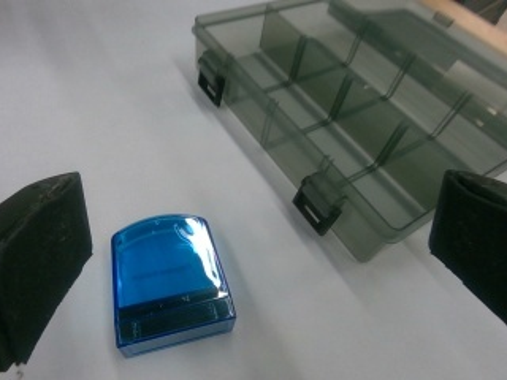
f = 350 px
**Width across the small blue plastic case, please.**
About 0.048m

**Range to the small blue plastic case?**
About 0.150m

